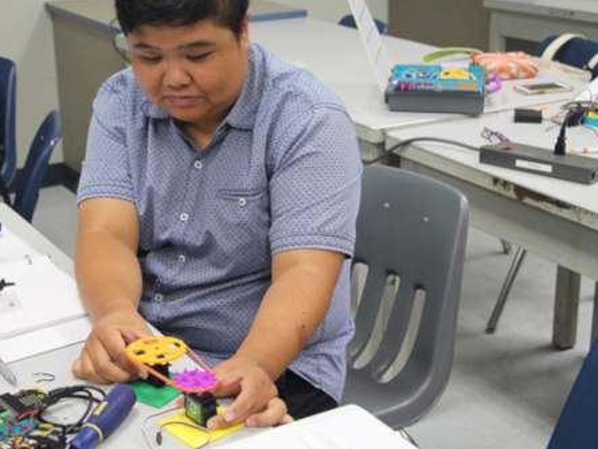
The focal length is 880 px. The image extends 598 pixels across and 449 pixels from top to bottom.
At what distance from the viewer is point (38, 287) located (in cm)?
130

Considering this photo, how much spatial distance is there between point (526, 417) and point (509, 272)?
1.97 ft

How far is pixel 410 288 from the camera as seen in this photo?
165 cm

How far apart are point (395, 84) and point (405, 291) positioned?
2.50 feet

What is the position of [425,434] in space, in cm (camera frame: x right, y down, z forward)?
(32, 54, 226)

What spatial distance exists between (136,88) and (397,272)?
24.1 inches

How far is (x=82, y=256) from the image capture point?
1.31 meters

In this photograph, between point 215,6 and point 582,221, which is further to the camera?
point 582,221

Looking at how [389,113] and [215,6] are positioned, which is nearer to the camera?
[215,6]

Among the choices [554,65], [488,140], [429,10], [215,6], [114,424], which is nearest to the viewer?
[114,424]

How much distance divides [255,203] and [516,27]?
120 inches

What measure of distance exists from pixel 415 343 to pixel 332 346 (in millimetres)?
299

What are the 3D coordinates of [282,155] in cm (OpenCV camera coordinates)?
(-2, -10, 130)

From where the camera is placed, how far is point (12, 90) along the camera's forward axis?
9.15 feet

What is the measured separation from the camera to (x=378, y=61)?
2.38m

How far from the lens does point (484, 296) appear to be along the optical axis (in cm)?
297

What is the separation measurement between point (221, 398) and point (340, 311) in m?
0.40

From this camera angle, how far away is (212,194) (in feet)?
4.36

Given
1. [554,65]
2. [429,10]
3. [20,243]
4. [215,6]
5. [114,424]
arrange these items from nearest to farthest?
1. [114,424]
2. [215,6]
3. [20,243]
4. [554,65]
5. [429,10]

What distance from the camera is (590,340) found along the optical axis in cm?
259

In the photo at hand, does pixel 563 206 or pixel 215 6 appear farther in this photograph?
pixel 563 206

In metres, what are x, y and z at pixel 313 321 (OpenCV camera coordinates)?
(0.02, 0.13, 1.21)

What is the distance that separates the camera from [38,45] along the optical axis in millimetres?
3908
